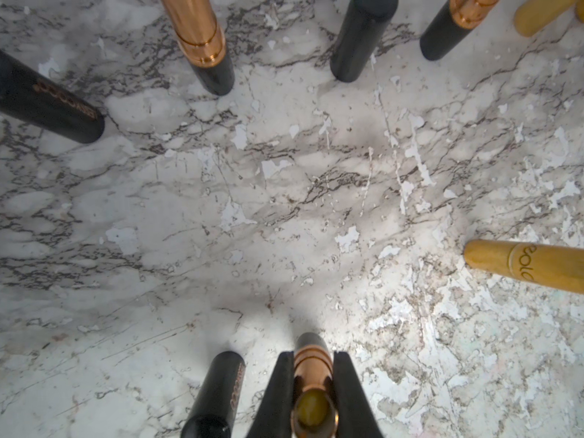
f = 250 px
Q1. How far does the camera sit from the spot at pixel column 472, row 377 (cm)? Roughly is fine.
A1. 15cm

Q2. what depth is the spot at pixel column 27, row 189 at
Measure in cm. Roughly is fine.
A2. 14cm

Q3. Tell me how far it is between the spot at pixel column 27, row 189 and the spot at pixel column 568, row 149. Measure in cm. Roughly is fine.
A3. 33cm

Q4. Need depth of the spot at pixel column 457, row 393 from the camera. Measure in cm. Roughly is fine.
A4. 15cm

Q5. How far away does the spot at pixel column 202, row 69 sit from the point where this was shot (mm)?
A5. 117mm

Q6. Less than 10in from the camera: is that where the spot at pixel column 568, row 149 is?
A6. yes

